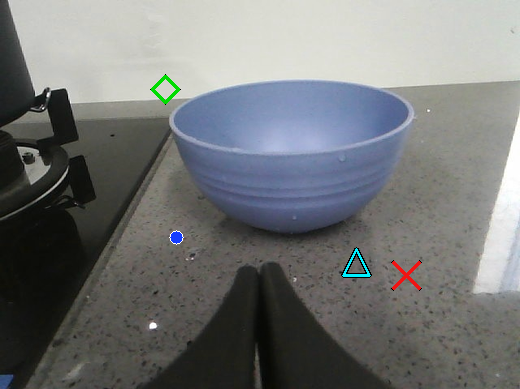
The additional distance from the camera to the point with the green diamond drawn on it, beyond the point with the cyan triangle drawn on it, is thirty-four centimetres.
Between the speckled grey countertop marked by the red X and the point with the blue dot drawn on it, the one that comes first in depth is the speckled grey countertop marked by the red X.
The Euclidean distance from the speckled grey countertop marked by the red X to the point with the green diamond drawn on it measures forty-six centimetres.
